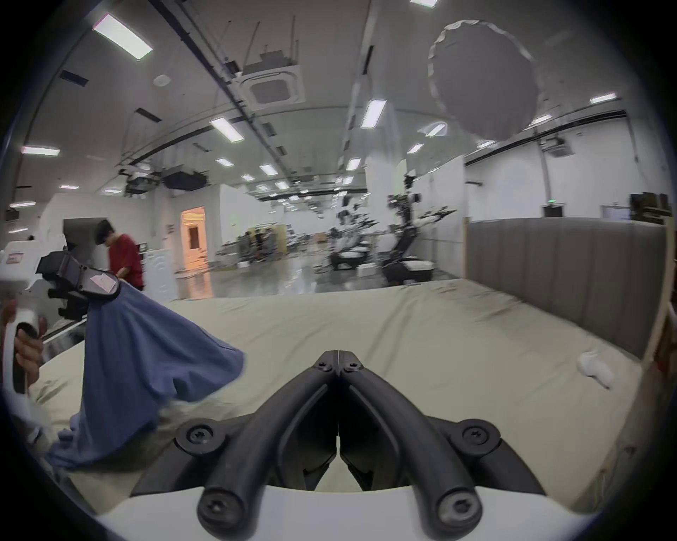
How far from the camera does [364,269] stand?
352.3 cm

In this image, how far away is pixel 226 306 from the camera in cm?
89.5

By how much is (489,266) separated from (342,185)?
793.2 cm

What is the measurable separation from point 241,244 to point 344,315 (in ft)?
21.766

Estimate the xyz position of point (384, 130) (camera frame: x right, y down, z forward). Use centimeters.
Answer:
(158.3, -480.9, 563.2)

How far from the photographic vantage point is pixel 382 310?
0.762 meters

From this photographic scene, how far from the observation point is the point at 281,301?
0.956 m

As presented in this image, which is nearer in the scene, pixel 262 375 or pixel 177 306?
pixel 262 375

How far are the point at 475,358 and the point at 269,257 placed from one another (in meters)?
7.078

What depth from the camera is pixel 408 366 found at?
1.317 feet

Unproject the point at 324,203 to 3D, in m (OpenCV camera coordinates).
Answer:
(-0.528, -2.665, 7.585)

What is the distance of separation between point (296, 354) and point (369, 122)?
17.450ft

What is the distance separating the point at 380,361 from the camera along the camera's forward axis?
0.436 meters

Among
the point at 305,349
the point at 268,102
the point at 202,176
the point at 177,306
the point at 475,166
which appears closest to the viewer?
the point at 305,349

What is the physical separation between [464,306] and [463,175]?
7.819 feet

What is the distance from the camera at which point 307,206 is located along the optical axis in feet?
24.937

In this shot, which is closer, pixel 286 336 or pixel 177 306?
pixel 286 336

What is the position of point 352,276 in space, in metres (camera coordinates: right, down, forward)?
(0.263, 0.100, 3.661)

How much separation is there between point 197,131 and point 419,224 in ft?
17.710

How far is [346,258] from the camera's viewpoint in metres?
4.120

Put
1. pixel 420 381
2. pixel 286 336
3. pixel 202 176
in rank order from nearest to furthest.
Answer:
1. pixel 420 381
2. pixel 286 336
3. pixel 202 176

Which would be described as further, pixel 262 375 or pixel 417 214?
pixel 417 214

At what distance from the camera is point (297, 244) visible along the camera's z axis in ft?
23.999
